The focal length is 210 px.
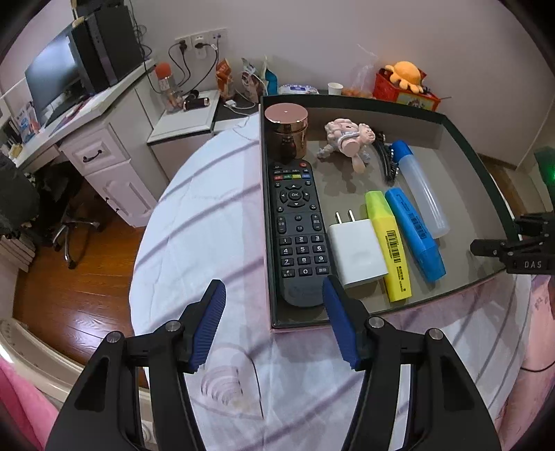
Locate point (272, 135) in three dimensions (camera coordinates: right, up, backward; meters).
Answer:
(0.000, 0.092, -0.200)

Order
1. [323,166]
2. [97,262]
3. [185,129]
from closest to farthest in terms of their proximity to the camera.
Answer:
[323,166]
[185,129]
[97,262]

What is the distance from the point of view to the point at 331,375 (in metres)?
0.127

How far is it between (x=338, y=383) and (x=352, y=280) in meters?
0.081

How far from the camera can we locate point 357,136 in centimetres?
18.3

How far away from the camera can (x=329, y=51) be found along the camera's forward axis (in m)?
0.744

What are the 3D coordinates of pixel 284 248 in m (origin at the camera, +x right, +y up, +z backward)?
(0.009, -0.015, -0.162)

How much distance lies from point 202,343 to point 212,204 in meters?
0.153

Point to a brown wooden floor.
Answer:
(66,302)

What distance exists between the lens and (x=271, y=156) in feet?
0.717

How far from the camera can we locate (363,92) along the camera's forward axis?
2.856ft

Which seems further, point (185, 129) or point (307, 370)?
point (185, 129)

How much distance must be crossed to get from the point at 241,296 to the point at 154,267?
0.290 ft

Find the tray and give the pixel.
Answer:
(461, 134)

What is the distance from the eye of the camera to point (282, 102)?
214 millimetres

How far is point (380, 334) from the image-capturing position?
0.219 feet

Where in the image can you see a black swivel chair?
(66, 212)

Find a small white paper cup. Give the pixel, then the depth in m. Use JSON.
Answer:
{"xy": [335, 88], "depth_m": 0.815}

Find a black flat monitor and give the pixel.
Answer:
(52, 83)

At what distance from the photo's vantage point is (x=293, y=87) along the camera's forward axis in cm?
89.9

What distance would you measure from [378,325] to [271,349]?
0.096 metres

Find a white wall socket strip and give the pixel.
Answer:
(201,40)

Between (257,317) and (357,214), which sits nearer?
(257,317)
